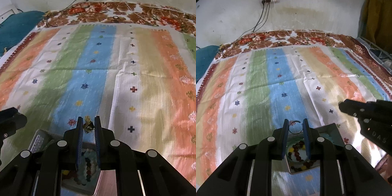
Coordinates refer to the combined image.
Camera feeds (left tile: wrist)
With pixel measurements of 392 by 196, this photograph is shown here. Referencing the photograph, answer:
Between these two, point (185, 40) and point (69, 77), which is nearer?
point (69, 77)

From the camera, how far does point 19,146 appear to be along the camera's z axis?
0.24m

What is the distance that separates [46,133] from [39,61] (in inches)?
13.92

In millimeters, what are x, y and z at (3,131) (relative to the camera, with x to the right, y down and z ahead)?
(-97, 37, 91)

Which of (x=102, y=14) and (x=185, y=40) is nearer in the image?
(x=185, y=40)

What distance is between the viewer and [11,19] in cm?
63.4

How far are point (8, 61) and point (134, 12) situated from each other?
0.83 meters

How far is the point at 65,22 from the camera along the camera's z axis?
2.189 ft

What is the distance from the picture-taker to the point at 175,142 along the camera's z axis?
218 millimetres

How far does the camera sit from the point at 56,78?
1.239 ft

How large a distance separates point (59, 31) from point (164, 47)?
0.56m

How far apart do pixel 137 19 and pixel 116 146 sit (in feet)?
2.48

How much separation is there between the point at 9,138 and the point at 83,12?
0.89m

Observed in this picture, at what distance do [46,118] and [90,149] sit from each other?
143 mm

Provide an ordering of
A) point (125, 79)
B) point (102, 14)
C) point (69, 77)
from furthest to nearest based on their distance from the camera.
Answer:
point (102, 14), point (69, 77), point (125, 79)

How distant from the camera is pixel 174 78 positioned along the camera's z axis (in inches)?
12.61

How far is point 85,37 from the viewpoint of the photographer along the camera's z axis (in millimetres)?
507

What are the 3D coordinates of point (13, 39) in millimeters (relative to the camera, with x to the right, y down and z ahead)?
(-557, -382, 575)

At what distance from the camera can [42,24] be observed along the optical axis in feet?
2.32

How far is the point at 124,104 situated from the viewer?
11.50 inches

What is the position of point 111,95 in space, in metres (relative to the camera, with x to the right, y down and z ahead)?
(0.036, -0.006, 0.311)

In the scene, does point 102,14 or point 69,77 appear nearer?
point 69,77

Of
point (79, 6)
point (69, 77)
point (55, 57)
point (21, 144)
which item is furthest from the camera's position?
point (79, 6)
